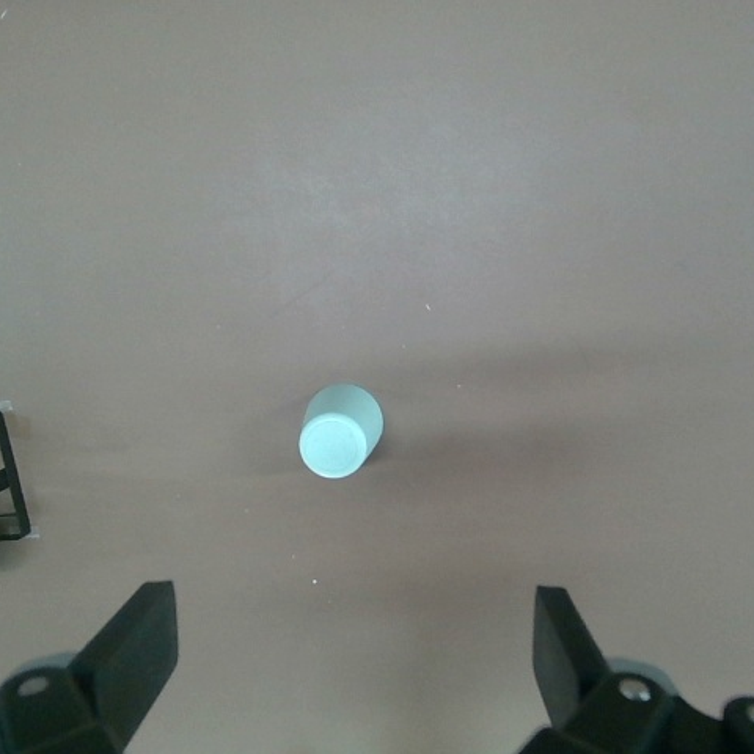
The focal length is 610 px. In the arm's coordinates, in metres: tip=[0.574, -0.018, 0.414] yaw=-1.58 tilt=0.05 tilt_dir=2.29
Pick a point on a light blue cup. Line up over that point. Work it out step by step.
Light blue cup: at (343, 423)
Spot straight below the gripper: (401, 377)
Offset right in the image ≈ -0.046 m
Offset up in the image ≈ -0.026 m
Image right, in the arm's axes = (cos(yaw), sin(yaw)) = (cos(-1.58), sin(-1.58)) = (-0.009, -1.000)
Image up, in the arm's axes = (-sin(yaw), cos(yaw)) = (1.000, -0.009)
Move = offset right × image right + offset up × image up = -0.046 × (-0.009, -1.000) + (-0.026) × (1.000, -0.009) = (-0.026, 0.046) m
Goal = tip + move = (0.574, -0.018) + (-0.026, 0.046) = (0.548, 0.028) m
Length of the move = √((-0.026)² + 0.046²) = 0.053 m
Lined up already (within 0.02 m)? 0.053 ≥ 0.02, so no
